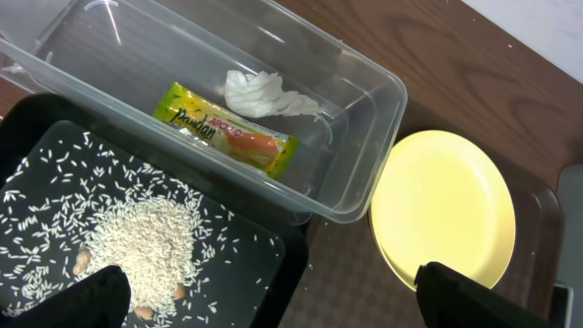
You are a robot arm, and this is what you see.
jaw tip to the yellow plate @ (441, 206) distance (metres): 0.335
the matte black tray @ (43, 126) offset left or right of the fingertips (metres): left 0.202
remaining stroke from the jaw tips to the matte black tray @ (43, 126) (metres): 0.198
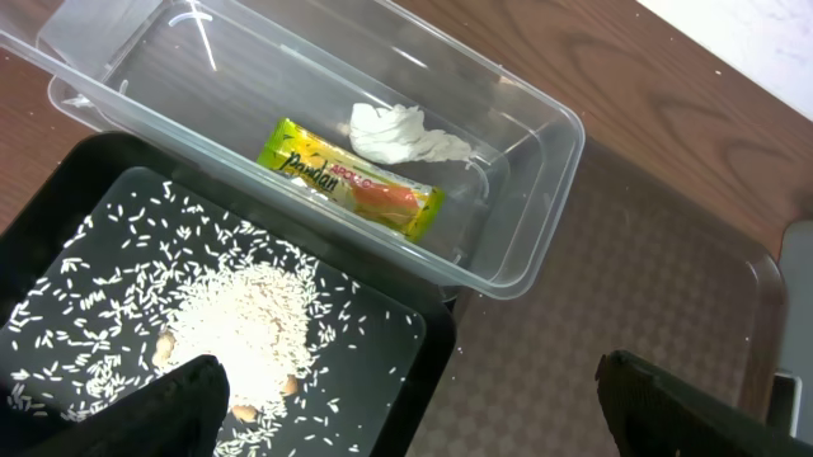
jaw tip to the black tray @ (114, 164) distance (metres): 0.283
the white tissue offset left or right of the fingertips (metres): left 0.014
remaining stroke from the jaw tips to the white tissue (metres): 0.231
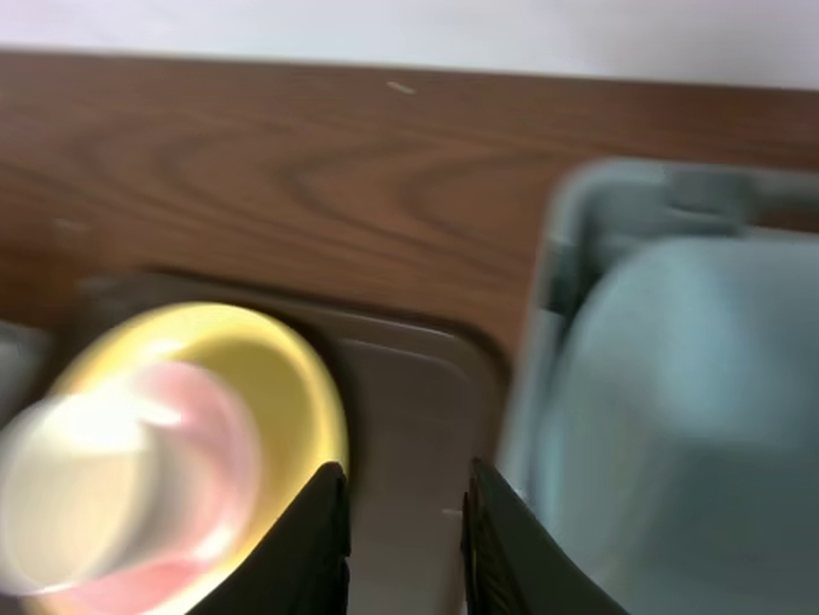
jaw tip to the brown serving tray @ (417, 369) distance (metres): 0.209
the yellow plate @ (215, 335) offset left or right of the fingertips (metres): left 0.107
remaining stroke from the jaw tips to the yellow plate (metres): 0.219
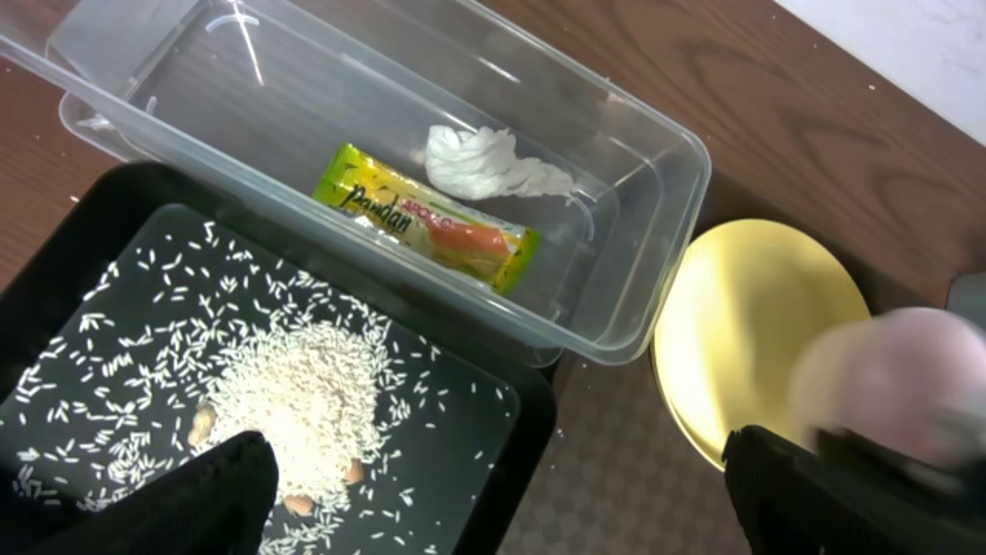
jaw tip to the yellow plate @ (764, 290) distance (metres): 0.344
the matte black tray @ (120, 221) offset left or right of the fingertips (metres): left 0.208
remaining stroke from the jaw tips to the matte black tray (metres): 0.188
